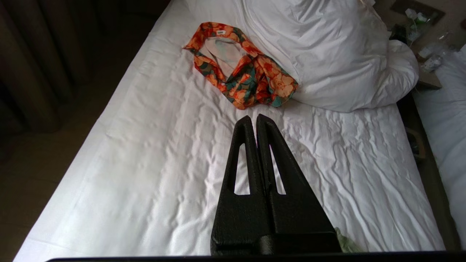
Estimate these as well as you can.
Relative to the camera, the small orange patterned garment at (x=251, y=80) sits at a depth of 32.4 in.
The true width of the small orange patterned garment at (x=251, y=80) is 8.1 in.
Along its longest axis, the small orange patterned garment at (x=251, y=80) measures 17.5 in.
